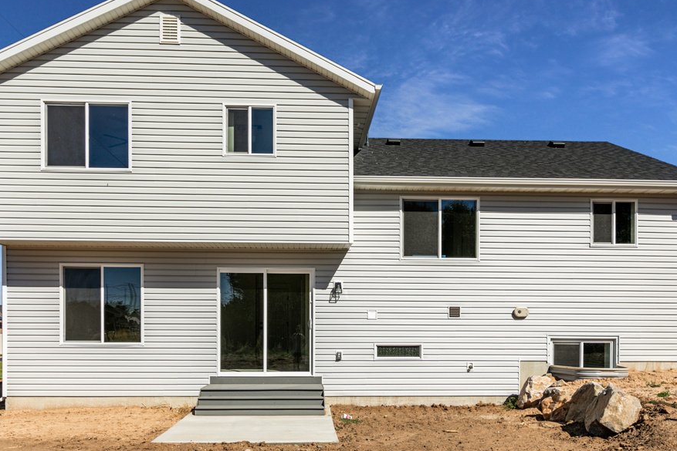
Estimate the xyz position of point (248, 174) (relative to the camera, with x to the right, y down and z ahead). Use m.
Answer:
(-1.67, -0.95, 9.63)

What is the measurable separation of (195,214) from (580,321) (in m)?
8.20

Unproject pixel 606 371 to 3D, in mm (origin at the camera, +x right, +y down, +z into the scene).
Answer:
(5370, 2939, 10588)

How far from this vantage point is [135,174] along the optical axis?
9508 millimetres

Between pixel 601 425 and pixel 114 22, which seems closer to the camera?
pixel 601 425

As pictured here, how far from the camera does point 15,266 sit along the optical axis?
10.1 metres

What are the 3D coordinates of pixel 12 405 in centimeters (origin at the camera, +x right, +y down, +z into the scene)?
(-632, 349, 1011)

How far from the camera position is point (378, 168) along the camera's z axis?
11.2 meters

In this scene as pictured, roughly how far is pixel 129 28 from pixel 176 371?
6678 mm

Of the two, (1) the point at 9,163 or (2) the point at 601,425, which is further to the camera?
(1) the point at 9,163

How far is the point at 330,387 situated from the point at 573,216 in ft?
20.6

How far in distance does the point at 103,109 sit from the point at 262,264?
4.18 metres

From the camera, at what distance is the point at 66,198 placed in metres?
9.43

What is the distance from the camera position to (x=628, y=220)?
11.3 m

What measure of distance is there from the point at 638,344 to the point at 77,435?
1098 centimetres

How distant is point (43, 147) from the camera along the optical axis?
31.1ft

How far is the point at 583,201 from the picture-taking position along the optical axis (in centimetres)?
1122

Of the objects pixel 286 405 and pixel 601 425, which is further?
pixel 286 405

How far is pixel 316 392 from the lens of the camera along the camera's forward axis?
997cm

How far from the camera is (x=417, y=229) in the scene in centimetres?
1102

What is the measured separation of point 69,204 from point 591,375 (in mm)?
10504
